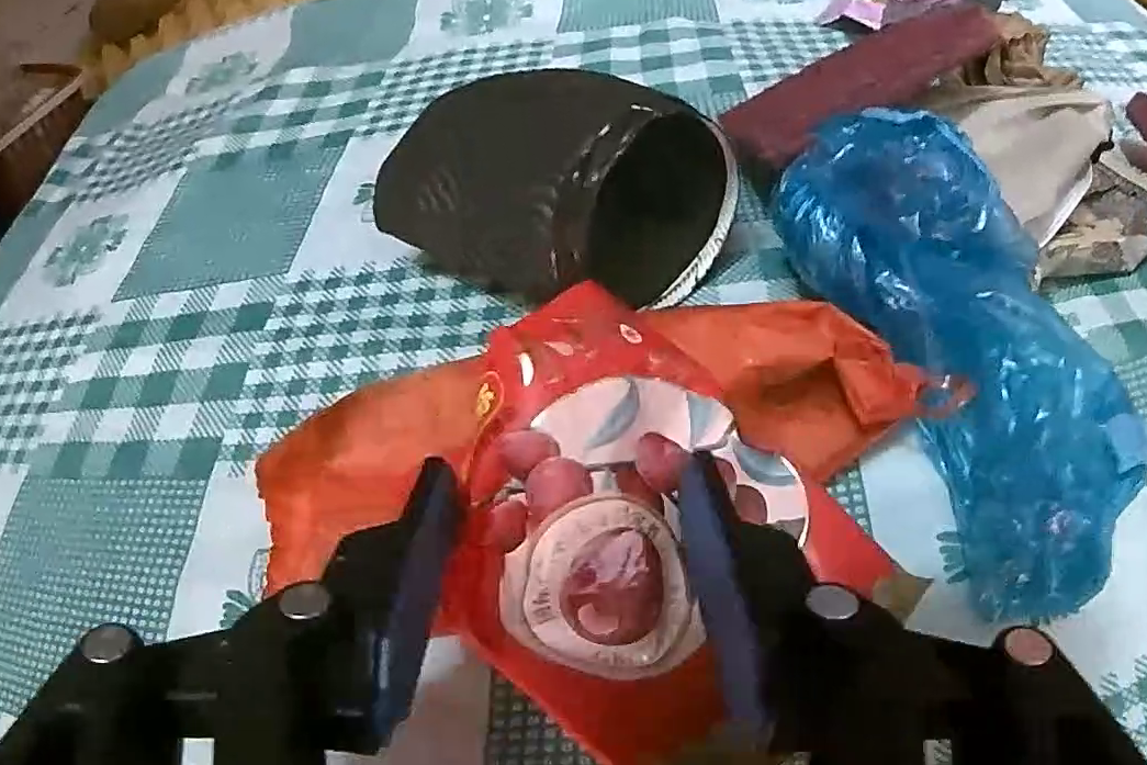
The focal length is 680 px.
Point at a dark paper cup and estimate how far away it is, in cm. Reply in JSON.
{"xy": [566, 181], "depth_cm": 14.7}
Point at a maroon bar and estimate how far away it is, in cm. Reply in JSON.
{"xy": [863, 77], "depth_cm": 16.2}
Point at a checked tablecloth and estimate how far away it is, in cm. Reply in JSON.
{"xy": [149, 401], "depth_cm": 17.7}
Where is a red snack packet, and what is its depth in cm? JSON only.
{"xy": [599, 543], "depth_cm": 10.2}
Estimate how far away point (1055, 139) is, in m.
0.154
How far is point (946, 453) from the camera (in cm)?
12.6
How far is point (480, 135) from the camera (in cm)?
16.9
